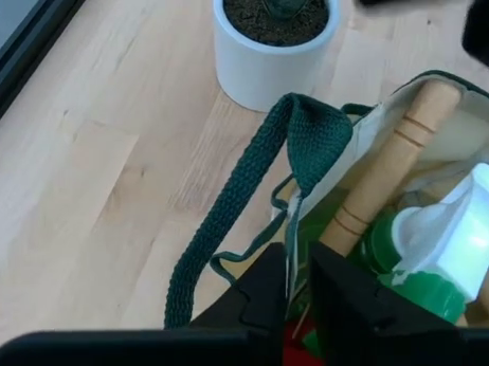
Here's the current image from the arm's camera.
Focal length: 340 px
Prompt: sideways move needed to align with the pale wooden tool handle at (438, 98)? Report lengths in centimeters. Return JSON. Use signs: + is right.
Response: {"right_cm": 6.1}

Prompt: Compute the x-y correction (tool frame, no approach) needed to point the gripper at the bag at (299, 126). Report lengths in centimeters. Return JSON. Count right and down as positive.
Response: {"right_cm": 0.3, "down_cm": -3.7}

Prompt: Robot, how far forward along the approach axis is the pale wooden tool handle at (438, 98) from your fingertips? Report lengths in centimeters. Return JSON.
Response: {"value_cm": 4.4}

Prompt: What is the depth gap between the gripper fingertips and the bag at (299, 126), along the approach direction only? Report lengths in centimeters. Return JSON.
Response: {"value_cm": 2.1}

